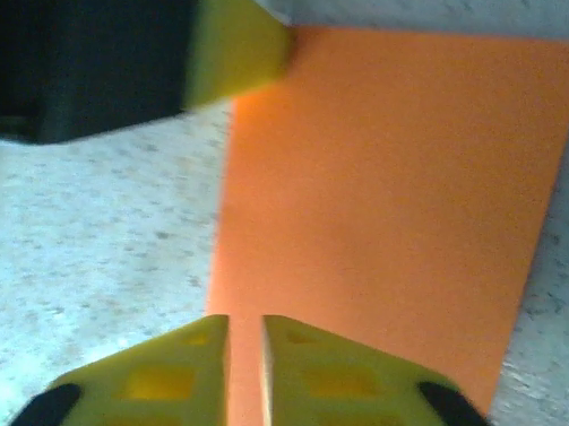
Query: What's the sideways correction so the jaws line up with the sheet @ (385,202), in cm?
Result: right: 4.2cm
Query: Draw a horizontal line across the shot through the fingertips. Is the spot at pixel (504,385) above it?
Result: no
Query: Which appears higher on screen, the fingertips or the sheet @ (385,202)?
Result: the sheet @ (385,202)
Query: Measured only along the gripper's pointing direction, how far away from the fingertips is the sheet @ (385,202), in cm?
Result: 4.6cm
